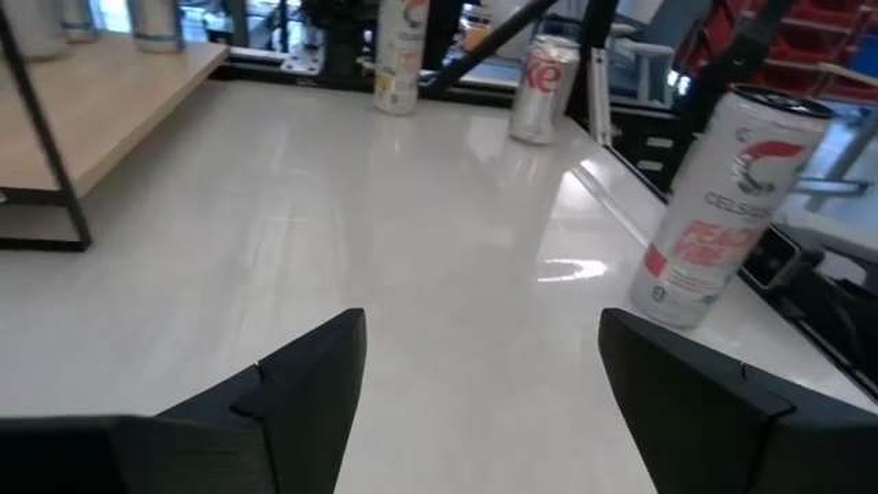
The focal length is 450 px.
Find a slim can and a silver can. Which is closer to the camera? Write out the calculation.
Slim can: pixel (398, 69), depth: about 54.4 cm
Silver can: pixel (74, 32), depth: about 47.4 cm
Compare the depths: 47.4 < 54.4
Closer: silver can
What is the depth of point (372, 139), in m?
0.51
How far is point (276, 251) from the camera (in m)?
0.32
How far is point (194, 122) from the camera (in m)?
0.47
